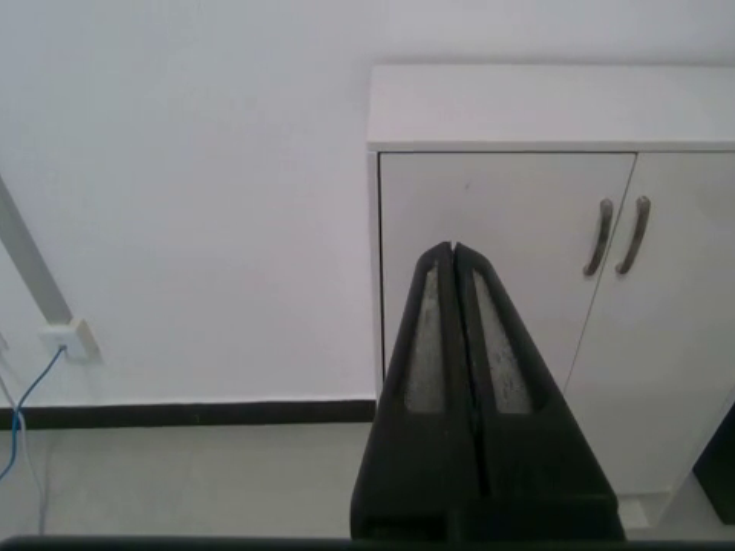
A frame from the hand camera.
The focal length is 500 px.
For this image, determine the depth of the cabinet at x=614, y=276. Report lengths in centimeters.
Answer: Approximately 50.0 cm.
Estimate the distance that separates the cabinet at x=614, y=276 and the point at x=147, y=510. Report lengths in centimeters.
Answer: Approximately 88.8 cm.
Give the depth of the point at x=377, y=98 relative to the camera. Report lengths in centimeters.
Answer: Approximately 49.9 cm.
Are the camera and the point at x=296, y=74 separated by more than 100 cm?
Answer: No.
